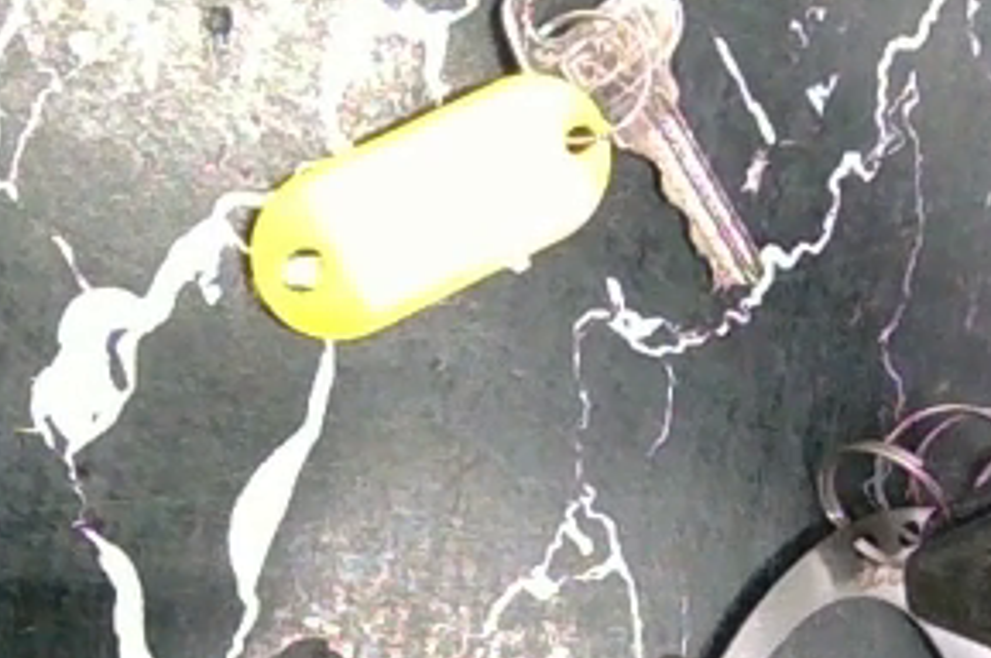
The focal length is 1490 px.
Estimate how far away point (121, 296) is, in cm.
18.1
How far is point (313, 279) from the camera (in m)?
0.187
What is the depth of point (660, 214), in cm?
20.6
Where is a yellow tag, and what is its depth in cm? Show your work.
Position in the image: (440, 200)
Edge pixels: (254, 288), (607, 128)
Apparent size = √((607 − 254)² + (288 − 128)²) = 388 px
Physical size ≈ 5.0 cm
Distance from the camera = focal length × physical size / apparent size = 1490 × 5.0 / 388 = 19.2 cm
